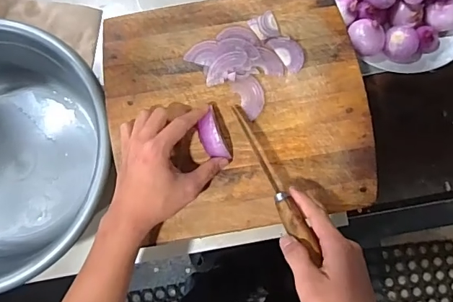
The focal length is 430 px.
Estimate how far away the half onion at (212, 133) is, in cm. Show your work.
Edge pixels: (208, 106), (231, 159)
Actual span: about 6.7 cm
Span in pixels = sqrt((231 - 208)^2 + (159 - 106)^2) = 58 px
Distance from the camera = focal length * actual span / span in pixels = 430 * 6.7 / 58 = 49.7 cm
